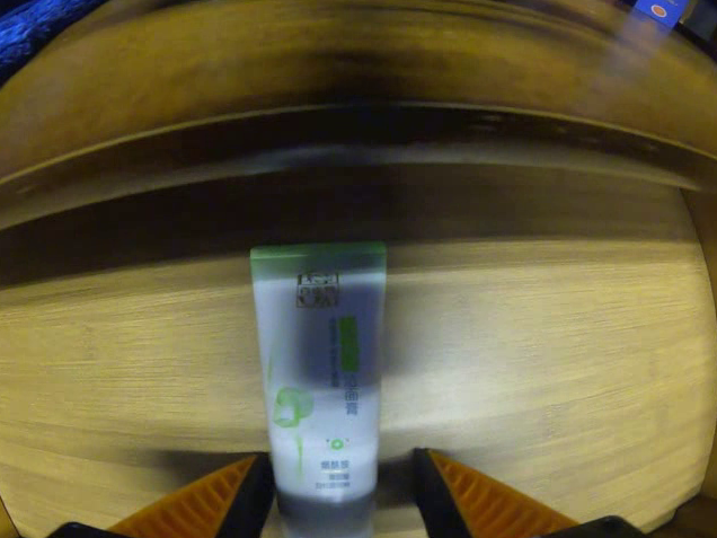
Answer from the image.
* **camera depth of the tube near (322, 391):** 99 mm.
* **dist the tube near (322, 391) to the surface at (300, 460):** 29 mm.
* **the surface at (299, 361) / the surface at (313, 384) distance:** 9 mm.
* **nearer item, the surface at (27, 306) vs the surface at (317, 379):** The surface at (317, 379).
